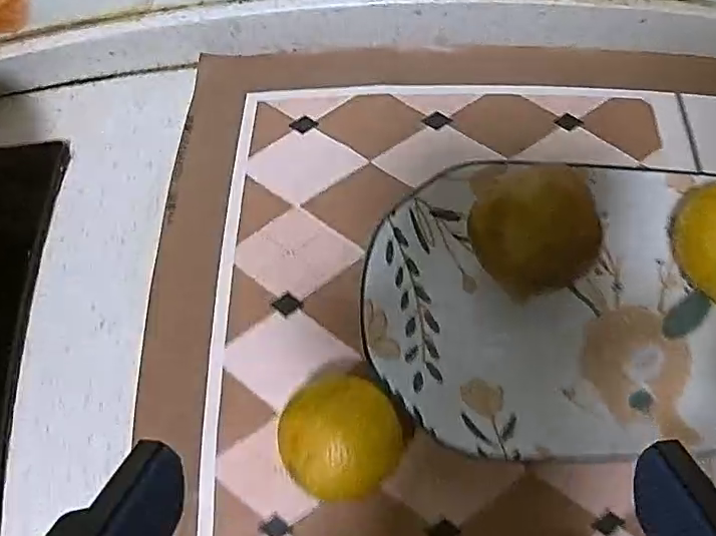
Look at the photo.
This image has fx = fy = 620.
For my lab report, what is the width of the yellow fruit at (339, 438)?
A) 9.3 centimeters B) 5.7 centimeters C) 15.1 centimeters
-> B) 5.7 centimeters
Compute the depth of the yellow fruit at (339, 438) in camera coordinates.
A) 13.7 centimeters B) 25.4 centimeters
-> B) 25.4 centimeters
